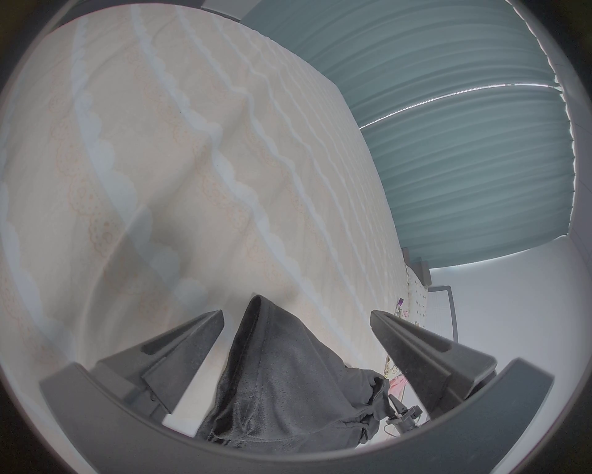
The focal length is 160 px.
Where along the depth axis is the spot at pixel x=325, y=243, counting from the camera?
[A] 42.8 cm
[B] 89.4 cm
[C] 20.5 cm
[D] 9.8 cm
C

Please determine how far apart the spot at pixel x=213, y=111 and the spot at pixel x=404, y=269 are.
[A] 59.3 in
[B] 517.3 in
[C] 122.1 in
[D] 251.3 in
A

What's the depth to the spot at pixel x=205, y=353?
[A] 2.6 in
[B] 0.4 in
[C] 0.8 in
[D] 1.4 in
A

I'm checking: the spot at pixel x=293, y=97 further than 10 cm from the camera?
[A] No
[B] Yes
B

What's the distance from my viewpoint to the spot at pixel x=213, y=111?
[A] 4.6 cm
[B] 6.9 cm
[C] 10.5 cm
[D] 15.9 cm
C

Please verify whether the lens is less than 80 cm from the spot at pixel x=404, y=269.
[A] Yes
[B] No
B

